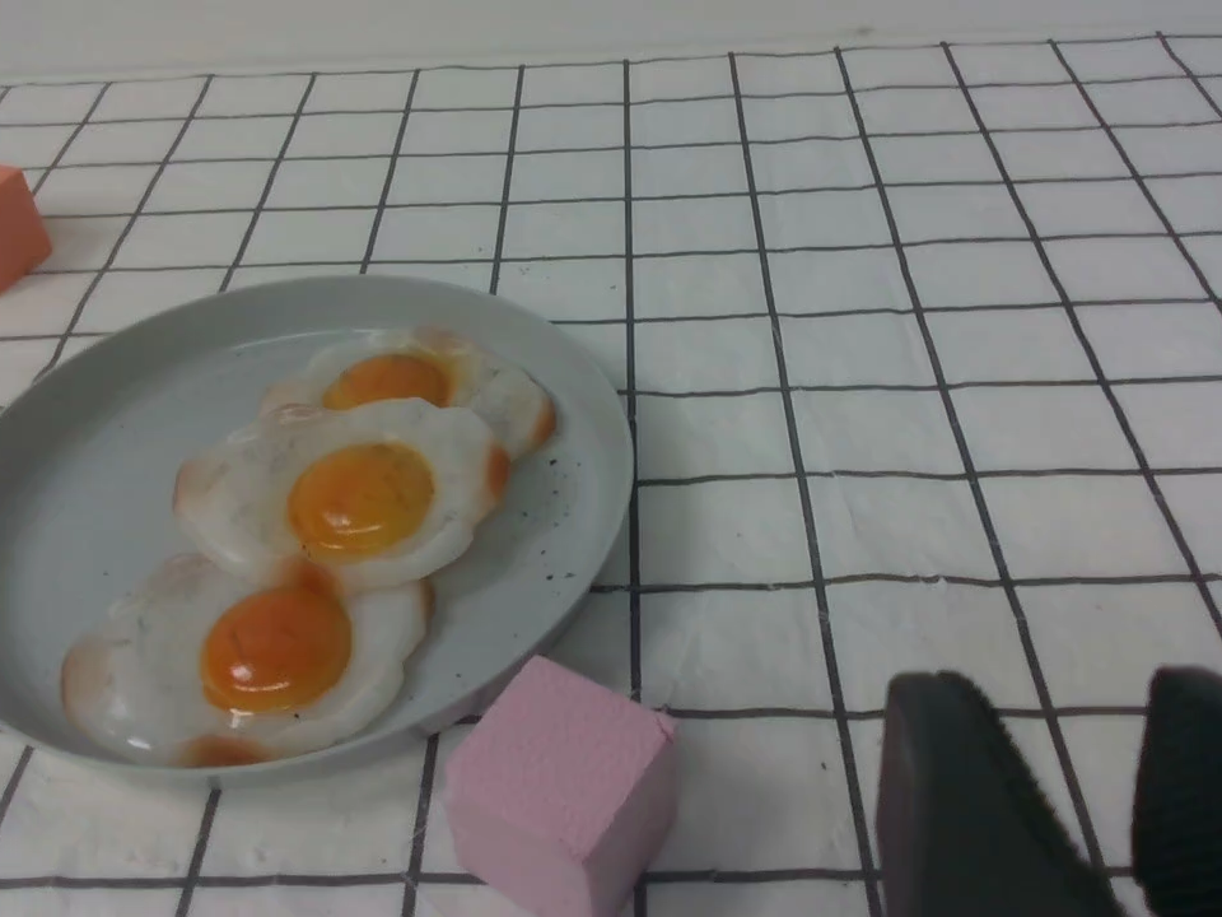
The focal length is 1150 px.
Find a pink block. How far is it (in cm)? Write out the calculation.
Position in the image: (560, 777)
Edge pixels: (456, 746), (662, 845)
Size in the image = sqrt((662 - 456)^2 + (845 - 746)^2) = 229 px
Actual size: about 4.8 cm
Distance from the camera = focal length * actual size / size in the image = 1150 * 4.8 / 229 = 24.1 cm
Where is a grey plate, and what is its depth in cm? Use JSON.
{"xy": [75, 471], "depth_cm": 33.6}
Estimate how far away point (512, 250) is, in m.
0.419
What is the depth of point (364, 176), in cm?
46.4
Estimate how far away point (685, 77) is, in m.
0.514
